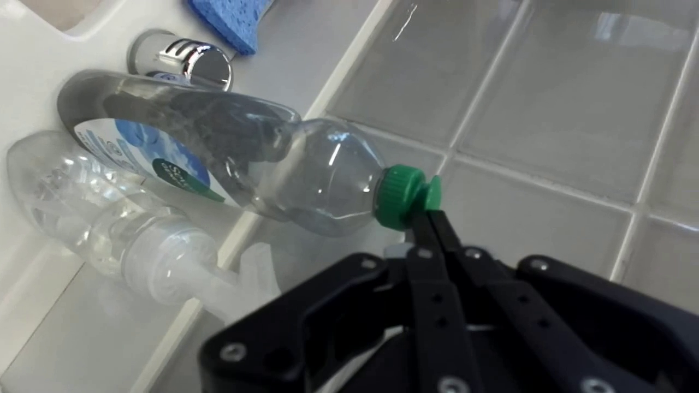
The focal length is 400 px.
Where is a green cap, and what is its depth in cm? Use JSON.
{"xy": [404, 198], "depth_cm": 17.0}
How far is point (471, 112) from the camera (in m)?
0.258
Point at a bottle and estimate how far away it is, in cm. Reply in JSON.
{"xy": [224, 143], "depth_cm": 18.6}
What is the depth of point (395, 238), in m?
0.237
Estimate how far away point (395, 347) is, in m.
0.089
